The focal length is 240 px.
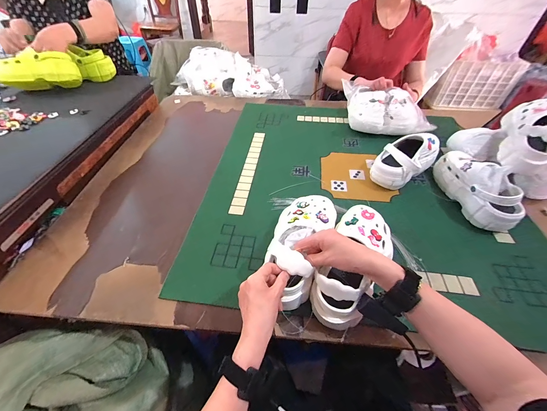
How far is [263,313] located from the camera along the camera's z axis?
1.143 ft

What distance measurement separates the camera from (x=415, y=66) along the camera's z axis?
3.544 ft

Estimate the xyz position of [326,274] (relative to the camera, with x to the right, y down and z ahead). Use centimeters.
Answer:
(9.5, 12.3, 43.3)

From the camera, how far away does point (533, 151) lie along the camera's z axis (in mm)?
594

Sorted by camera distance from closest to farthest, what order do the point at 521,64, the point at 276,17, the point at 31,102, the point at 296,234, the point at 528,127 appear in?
the point at 296,234
the point at 528,127
the point at 31,102
the point at 521,64
the point at 276,17

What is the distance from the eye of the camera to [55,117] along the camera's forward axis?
0.752m

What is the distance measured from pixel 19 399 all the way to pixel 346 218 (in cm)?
72.3

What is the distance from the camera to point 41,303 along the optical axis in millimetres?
472

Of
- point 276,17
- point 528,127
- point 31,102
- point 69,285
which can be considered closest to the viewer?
point 69,285

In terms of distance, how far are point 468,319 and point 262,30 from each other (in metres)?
2.693

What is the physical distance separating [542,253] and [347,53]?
3.241 ft

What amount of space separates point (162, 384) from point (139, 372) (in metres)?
0.060

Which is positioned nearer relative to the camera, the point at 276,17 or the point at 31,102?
the point at 31,102

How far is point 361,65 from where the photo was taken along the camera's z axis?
3.776ft

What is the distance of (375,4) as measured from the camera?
40.05 inches

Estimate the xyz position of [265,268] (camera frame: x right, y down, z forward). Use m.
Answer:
(-0.013, 0.104, 0.402)

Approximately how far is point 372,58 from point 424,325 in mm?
1175

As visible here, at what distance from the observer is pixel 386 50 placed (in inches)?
43.18

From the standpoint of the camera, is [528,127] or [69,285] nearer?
[69,285]

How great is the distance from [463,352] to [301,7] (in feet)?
8.781

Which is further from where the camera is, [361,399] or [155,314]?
[361,399]

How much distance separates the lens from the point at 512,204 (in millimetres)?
560

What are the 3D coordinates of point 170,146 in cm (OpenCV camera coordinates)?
(-35.3, -20.3, 83.6)
